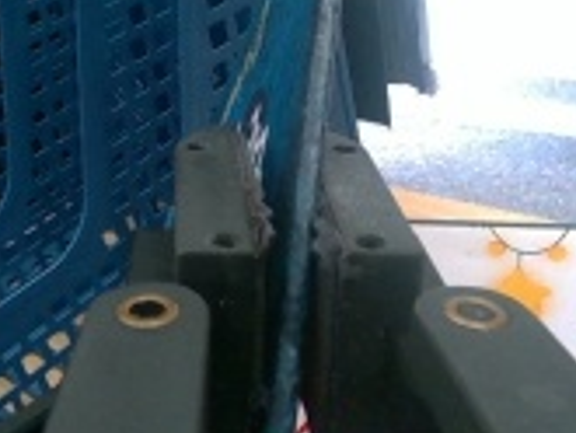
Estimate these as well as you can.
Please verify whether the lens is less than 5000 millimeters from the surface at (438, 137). yep
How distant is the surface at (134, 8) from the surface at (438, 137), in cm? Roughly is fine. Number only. 164
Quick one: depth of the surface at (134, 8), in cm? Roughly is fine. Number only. 40
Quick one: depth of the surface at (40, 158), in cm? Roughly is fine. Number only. 47
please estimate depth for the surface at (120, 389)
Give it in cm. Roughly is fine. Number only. 6
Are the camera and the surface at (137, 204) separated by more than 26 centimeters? yep
